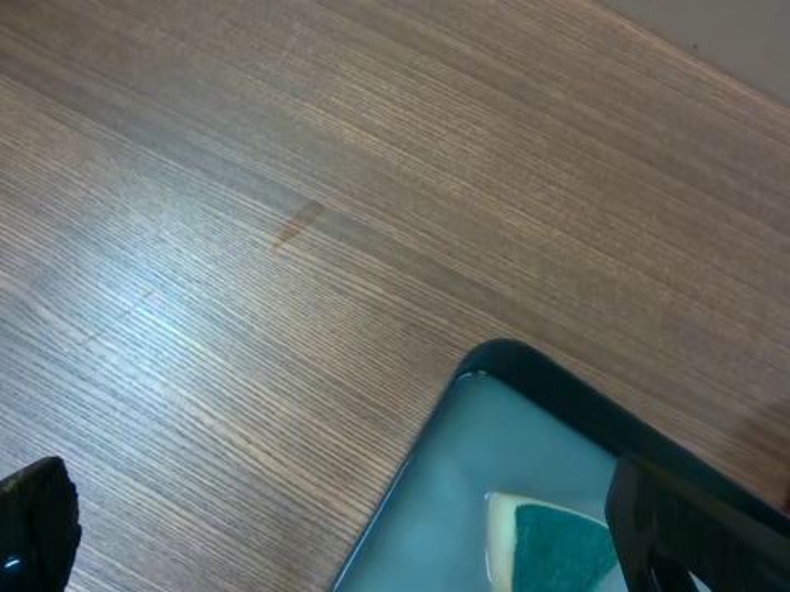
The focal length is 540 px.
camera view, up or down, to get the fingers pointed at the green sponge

down

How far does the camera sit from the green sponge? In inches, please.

9 inches

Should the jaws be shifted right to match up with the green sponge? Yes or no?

yes

